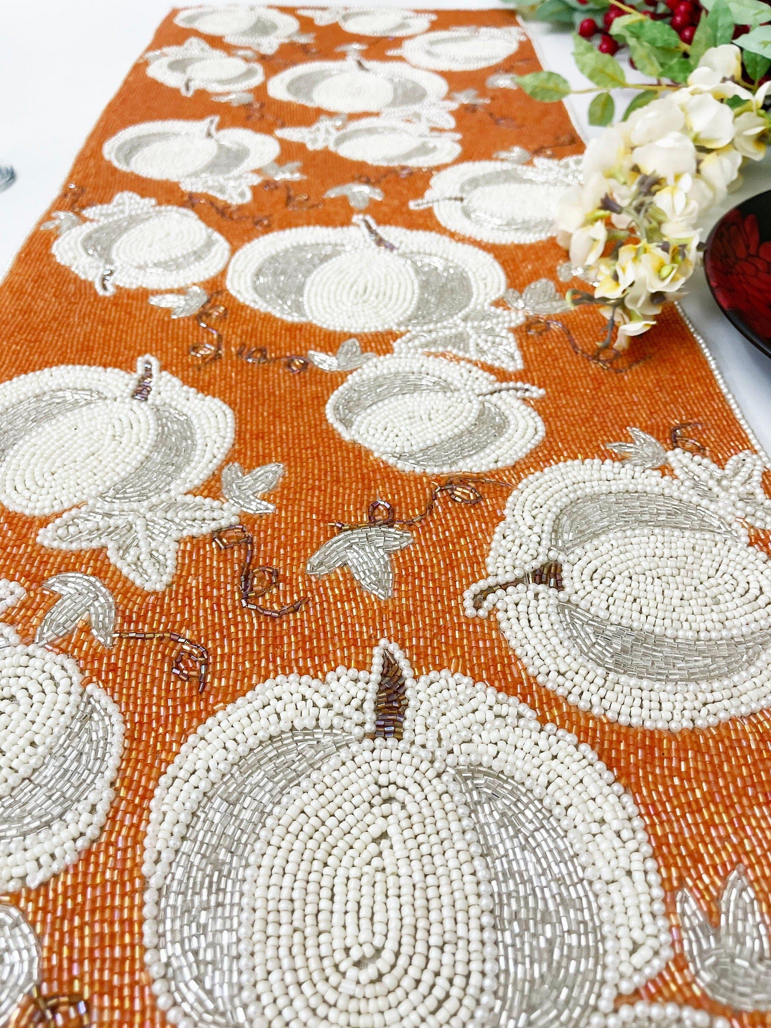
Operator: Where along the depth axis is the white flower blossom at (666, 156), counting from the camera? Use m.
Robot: 0.67
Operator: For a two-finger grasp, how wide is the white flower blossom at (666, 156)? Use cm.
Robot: 4
